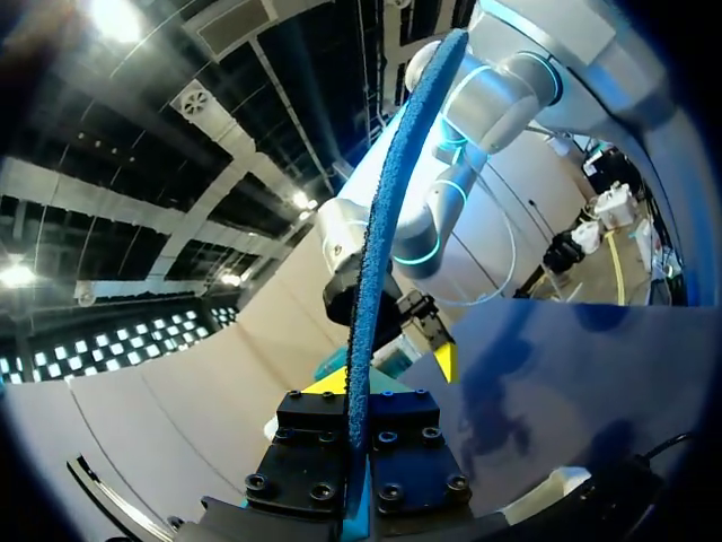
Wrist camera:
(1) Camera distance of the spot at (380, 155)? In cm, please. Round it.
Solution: 150 centimetres
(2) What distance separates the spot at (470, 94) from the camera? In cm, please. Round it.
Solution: 22 centimetres
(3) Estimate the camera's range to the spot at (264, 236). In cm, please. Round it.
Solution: 609 centimetres
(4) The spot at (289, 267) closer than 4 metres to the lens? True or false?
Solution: True
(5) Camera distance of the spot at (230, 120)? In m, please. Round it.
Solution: 2.95 metres
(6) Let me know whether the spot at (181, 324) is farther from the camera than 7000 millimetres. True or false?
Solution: False
